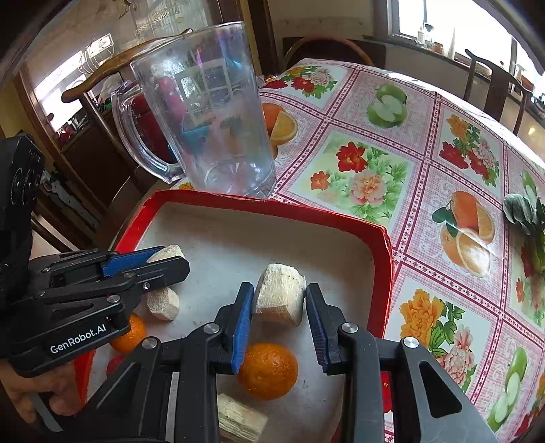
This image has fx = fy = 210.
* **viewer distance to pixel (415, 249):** 141 mm.
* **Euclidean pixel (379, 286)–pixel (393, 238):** 56 mm.
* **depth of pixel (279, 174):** 206 mm.
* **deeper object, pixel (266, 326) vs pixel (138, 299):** Pixel (266, 326).
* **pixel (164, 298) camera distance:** 128 mm.
